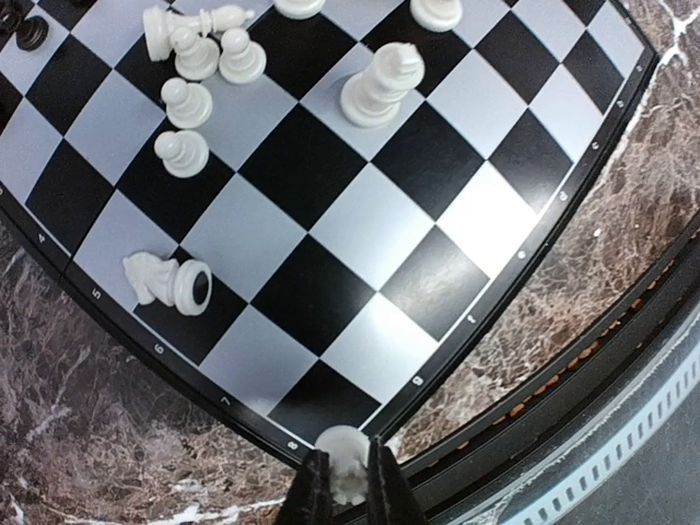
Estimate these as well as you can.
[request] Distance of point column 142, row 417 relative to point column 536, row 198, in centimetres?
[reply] It's about 19.2 centimetres.
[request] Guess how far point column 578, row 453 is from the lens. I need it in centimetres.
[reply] Point column 578, row 453 sits about 17.3 centimetres away.
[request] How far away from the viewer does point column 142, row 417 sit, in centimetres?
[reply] 14.4 centimetres or so.
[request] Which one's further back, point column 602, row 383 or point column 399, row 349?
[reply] Point column 602, row 383 is farther.
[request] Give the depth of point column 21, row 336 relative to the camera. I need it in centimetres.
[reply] Its depth is about 13.2 centimetres.
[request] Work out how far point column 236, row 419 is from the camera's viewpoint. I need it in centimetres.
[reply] The depth is 13.2 centimetres.
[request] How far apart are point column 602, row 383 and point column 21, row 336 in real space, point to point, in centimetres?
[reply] ~30.8 centimetres
